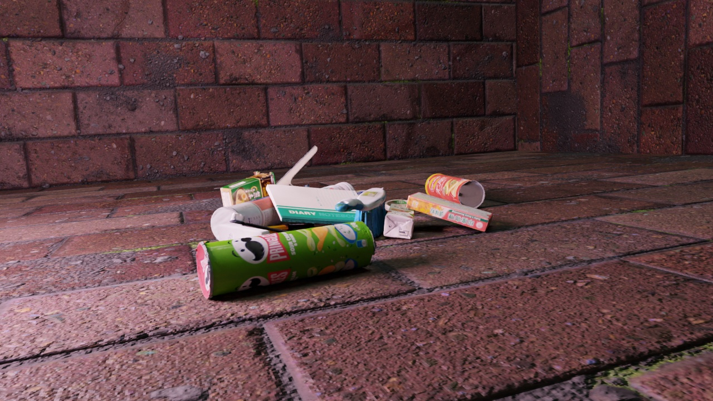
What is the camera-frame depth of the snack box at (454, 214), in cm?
98.6
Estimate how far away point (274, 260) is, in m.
0.656
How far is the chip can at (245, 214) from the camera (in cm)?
104.5
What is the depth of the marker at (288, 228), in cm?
104.8
